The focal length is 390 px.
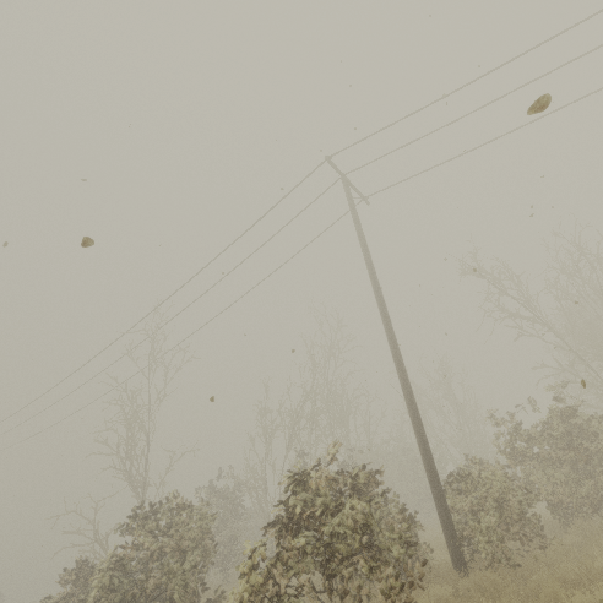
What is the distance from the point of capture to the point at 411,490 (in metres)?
24.4

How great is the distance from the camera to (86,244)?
226 centimetres

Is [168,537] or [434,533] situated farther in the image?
[434,533]

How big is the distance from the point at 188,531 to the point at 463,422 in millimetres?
19343

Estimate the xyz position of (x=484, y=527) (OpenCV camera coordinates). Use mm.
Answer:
(3847, 4734, 7921)

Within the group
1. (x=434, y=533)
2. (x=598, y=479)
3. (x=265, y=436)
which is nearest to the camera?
(x=598, y=479)

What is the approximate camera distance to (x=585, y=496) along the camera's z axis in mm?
9659

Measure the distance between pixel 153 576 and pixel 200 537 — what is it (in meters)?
1.41

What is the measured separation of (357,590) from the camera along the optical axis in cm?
604

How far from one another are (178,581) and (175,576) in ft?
0.37

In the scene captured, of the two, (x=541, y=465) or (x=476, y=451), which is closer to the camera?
(x=541, y=465)

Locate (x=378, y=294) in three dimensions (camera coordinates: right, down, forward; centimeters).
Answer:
(234, -14, 1146)

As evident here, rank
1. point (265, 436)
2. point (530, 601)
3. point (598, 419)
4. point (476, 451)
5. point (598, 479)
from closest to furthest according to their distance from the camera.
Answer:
point (530, 601)
point (598, 479)
point (598, 419)
point (265, 436)
point (476, 451)

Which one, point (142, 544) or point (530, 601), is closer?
point (530, 601)

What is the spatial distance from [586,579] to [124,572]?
33.7 feet

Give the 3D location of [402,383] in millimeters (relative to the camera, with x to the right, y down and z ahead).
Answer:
(2719, 2194, 10156)

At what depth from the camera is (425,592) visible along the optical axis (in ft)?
23.0

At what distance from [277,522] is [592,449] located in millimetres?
8335

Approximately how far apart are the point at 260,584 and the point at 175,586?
11.2ft

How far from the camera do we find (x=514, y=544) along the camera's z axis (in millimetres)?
10287

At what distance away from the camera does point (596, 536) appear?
7.82 m

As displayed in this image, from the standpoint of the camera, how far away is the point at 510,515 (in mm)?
8418

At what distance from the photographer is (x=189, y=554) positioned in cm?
941
